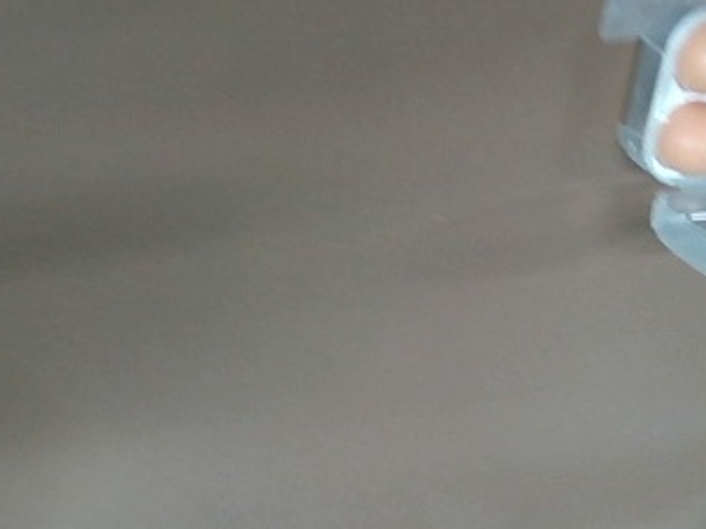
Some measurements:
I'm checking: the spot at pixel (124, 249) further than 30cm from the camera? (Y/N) Y
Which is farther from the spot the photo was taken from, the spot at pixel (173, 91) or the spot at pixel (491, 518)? the spot at pixel (491, 518)
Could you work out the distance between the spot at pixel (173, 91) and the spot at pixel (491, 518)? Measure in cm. 40.7cm
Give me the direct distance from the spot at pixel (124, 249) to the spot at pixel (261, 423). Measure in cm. 15.4cm
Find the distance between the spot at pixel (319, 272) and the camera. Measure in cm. 52.5cm
